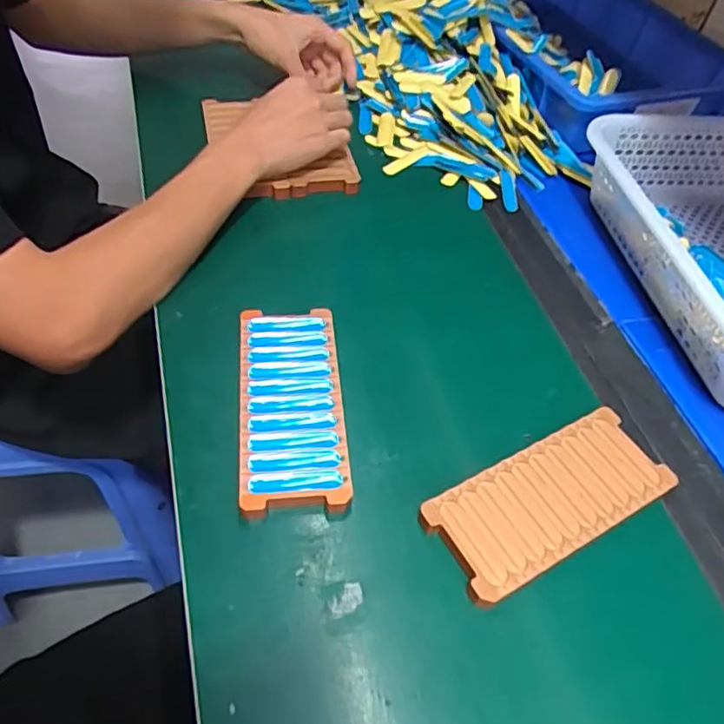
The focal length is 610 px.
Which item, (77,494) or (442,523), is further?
(77,494)

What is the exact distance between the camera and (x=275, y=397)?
445mm

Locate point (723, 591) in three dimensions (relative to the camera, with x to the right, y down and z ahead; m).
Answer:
(0.236, 0.150, 0.396)

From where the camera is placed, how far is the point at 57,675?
0.52 metres

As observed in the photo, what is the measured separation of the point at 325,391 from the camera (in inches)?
17.85

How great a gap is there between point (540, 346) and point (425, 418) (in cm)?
13.7

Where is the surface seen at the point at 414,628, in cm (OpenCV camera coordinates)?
(3.2, 16.0, 36.5)

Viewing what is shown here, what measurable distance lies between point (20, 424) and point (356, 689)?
487mm

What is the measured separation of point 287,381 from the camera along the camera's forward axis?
0.45 metres

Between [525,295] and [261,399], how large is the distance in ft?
0.89

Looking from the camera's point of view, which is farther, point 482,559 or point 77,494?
point 77,494

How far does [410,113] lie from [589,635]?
57.2cm

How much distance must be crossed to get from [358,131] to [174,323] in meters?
0.34

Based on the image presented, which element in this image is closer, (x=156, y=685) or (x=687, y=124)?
(x=156, y=685)

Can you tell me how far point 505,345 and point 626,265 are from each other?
176 millimetres

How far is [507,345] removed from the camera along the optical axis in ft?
1.74

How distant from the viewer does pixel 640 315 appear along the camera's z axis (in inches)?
22.12

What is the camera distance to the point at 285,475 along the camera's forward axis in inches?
16.00

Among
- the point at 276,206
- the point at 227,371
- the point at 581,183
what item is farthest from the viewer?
the point at 581,183

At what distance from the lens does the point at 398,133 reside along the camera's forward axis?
70.2 cm

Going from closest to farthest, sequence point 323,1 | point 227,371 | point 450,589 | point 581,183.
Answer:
point 450,589 < point 227,371 < point 581,183 < point 323,1

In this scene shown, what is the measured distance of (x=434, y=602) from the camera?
37.6 centimetres

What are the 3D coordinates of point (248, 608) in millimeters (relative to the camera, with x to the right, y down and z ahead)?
(-68, 148, 365)
